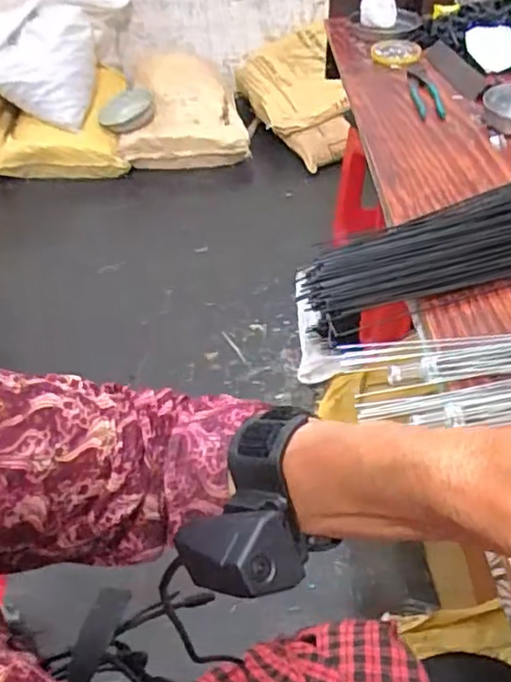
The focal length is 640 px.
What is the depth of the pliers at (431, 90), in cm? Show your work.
Edge pixels: (419, 69), (440, 119)
True size across the view ≈ 8.5 cm
Apparent size = √((440 − 419)² + (119 − 69)²) = 54 px
Distance = focal length × true size ÷ apparent size = 640 × 8.5 ÷ 54 = 100.7 cm
